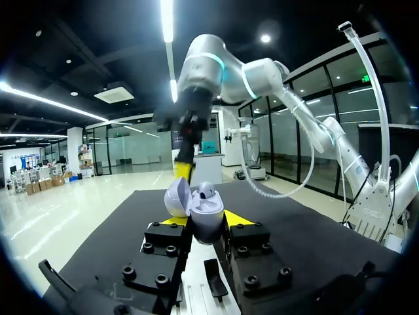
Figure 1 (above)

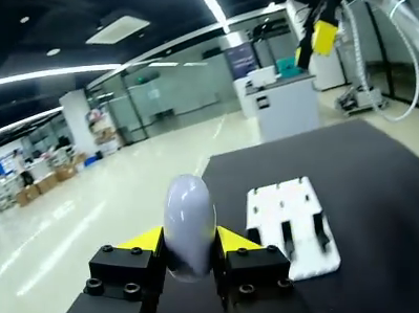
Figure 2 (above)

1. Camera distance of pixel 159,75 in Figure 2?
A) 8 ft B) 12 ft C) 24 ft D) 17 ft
D)
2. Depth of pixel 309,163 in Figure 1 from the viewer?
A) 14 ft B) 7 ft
B)
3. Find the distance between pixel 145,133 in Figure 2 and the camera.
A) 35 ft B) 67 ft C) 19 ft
C)
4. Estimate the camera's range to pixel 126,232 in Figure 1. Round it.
1 ft
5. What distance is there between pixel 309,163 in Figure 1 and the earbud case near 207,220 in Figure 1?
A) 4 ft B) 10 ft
B)
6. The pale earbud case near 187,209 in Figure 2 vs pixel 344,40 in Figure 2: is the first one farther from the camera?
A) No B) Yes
A)
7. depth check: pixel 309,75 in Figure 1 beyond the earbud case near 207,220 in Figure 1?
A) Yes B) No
A)
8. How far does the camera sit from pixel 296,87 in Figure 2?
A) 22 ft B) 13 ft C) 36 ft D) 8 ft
D)
